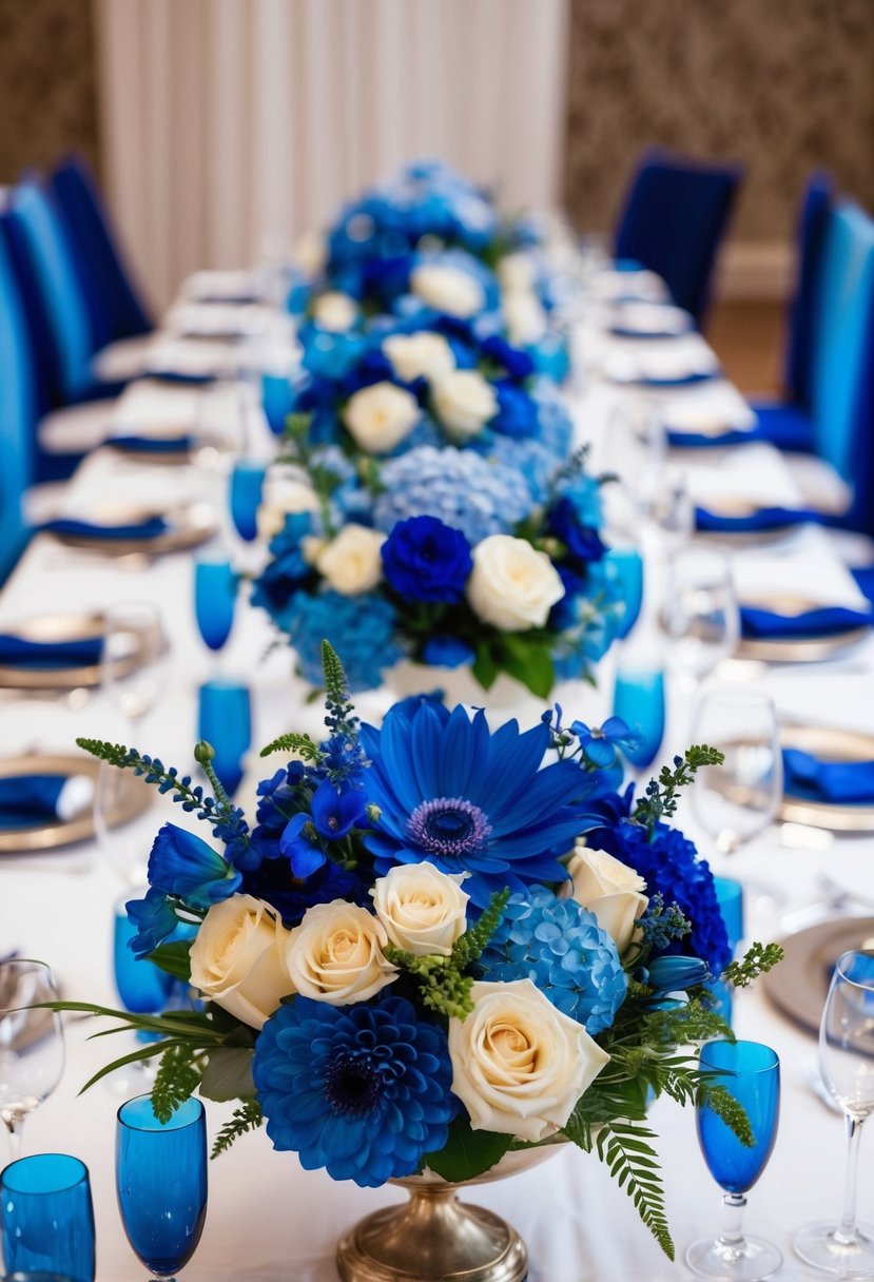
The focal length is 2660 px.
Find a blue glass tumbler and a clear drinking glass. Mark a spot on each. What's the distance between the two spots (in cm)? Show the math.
Blue glass tumbler: at (226, 727), depth ≈ 213.0 cm
Clear drinking glass: at (743, 766), depth ≈ 206.7 cm
Gap in the image plane ≈ 40.8 cm
Depth gap = 213.0 - 206.7 = 6.3 cm
Total distance = √(gap in the image plane² + depth gap²) = √(40.8² + 6.3²) = 41.3 cm
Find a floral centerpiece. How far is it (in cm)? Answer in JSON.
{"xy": [441, 565], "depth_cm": 214.6}
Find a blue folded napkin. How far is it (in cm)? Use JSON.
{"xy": [105, 531], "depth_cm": 313.5}
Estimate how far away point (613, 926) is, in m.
1.622
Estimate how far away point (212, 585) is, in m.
2.487
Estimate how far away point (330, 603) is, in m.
2.239
